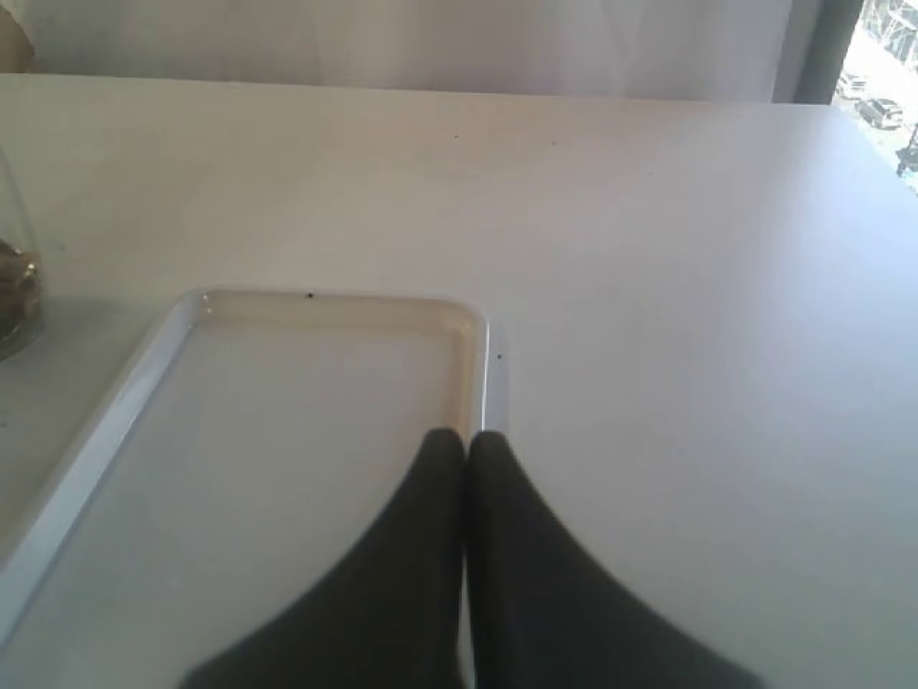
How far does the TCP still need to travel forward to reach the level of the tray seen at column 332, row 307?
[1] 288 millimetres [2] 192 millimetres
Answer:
1
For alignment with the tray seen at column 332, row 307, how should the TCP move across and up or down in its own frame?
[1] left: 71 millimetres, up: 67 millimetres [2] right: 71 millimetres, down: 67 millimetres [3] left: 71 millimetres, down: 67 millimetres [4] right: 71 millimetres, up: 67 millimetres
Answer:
3
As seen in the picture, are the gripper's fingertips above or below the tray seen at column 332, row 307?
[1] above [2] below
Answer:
2
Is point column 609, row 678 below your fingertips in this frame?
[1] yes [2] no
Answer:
1
